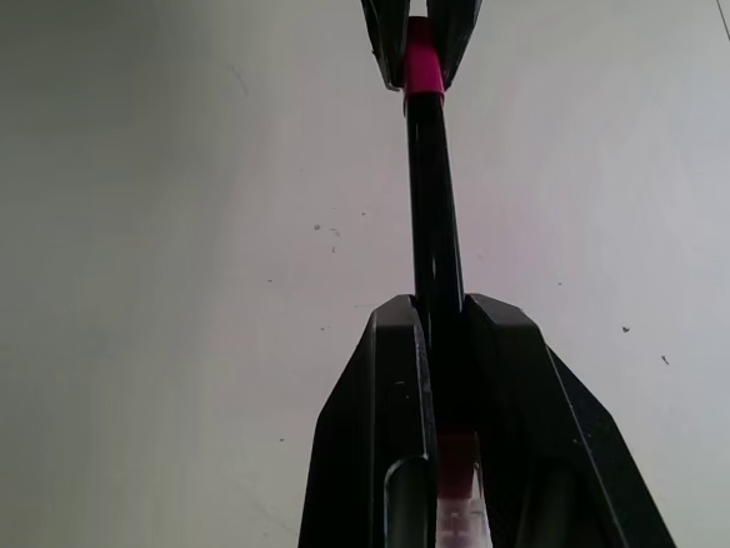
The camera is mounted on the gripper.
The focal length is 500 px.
[request] how far apart the spot at pixel (423,60) and the point at (498,512)
(Unit: millimetres)
[reply] 96
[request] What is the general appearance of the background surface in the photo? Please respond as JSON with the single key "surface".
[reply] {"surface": "pale, plain surface with a few small dark specks"}
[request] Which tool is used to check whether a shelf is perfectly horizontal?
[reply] A spirit level
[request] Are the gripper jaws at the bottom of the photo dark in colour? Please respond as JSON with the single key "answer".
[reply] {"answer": "yes"}
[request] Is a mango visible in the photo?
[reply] No, there is none.
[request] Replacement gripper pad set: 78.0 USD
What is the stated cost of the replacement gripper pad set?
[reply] 78.0 USD
[request] Find out if the spot at pixel (423,60) is farther than 260 millimeters from the camera
[reply] no
